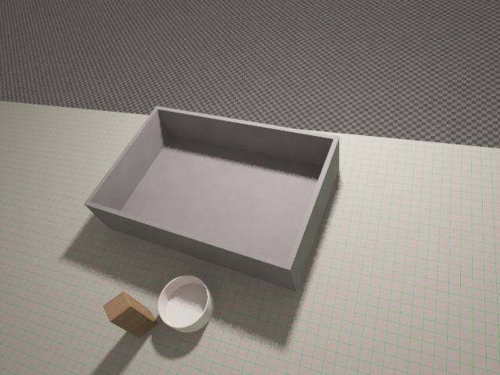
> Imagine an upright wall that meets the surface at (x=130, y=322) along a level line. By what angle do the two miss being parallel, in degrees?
0°
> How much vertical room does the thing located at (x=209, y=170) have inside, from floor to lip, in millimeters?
85 mm
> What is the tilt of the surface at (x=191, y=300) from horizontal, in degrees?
0°
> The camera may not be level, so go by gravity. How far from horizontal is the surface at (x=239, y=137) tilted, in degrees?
90°
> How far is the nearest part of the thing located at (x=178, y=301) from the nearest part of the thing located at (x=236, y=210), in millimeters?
43 mm
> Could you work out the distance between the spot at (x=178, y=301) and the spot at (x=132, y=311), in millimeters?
95 mm
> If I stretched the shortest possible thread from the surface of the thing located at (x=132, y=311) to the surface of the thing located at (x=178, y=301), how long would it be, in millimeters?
18 mm
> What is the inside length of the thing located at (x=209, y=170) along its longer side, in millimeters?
394 mm
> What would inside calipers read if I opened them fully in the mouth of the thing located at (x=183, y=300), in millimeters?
83 mm
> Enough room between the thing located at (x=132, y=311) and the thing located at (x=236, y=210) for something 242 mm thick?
no
